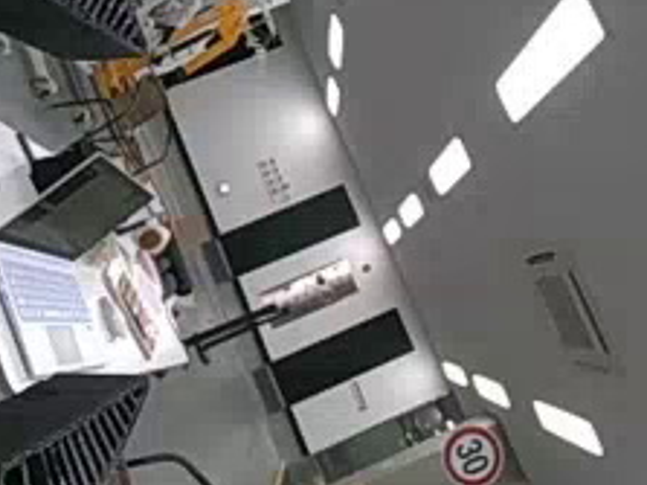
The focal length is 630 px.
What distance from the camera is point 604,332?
12.514 feet

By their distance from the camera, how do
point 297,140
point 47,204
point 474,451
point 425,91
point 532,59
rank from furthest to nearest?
point 297,140 → point 425,91 → point 474,451 → point 532,59 → point 47,204

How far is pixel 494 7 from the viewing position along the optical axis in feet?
11.304

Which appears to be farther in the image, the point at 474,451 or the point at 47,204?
the point at 474,451

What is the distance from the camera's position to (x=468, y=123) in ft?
14.963

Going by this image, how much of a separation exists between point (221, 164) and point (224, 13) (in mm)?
2146

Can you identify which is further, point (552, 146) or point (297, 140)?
point (297, 140)

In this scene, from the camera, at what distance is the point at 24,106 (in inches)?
152.69

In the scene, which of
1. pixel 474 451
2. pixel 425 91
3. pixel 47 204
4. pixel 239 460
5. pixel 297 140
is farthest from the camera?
pixel 297 140

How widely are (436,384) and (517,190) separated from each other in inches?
202.11

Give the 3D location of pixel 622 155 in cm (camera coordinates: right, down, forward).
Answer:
(139.8, -40.8, 283.0)

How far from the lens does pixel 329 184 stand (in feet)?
26.453

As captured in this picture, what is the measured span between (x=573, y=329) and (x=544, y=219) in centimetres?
82.8

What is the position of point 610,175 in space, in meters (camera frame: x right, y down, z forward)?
(1.428, -0.333, 3.018)

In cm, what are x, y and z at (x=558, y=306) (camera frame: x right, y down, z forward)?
(164.0, 44.3, 430.6)

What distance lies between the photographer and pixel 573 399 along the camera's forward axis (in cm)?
485.9

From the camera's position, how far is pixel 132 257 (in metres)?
1.927

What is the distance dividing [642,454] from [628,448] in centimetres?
17.3

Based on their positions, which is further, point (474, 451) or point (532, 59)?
point (474, 451)

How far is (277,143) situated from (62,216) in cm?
679.3

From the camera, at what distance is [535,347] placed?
5.190 m

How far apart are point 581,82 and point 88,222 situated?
8.109 feet

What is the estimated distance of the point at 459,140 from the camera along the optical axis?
488.4 centimetres
